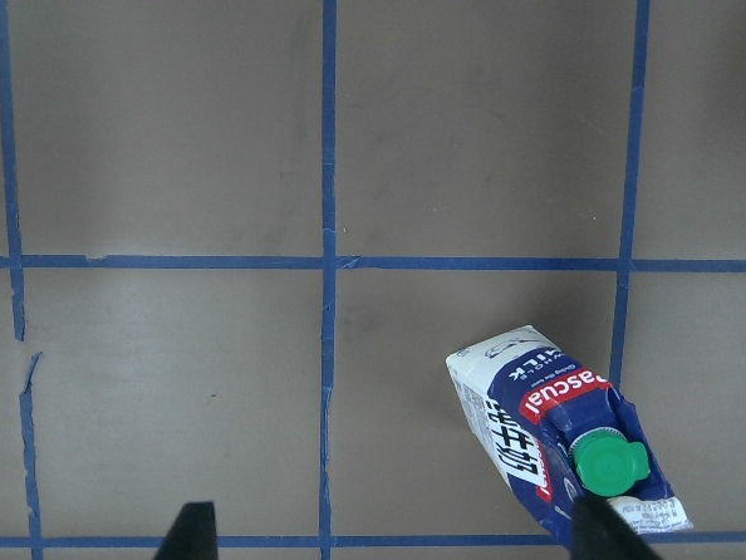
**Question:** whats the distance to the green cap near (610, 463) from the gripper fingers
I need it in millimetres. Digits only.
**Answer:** 180

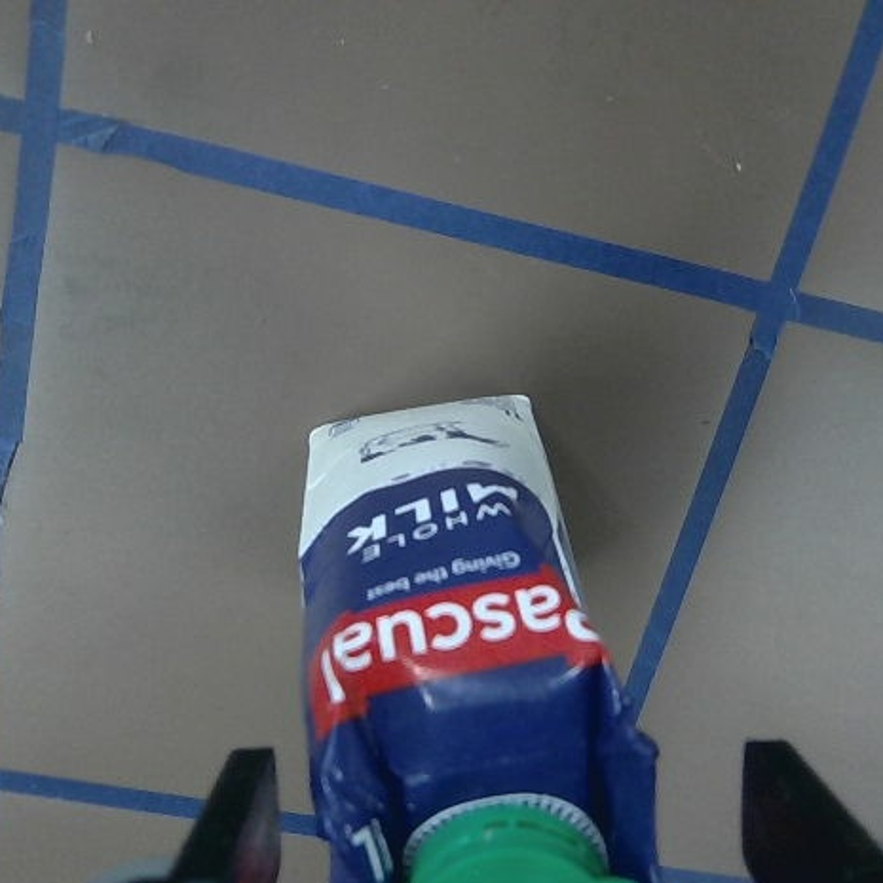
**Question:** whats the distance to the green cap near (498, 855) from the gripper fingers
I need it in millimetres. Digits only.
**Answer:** 38

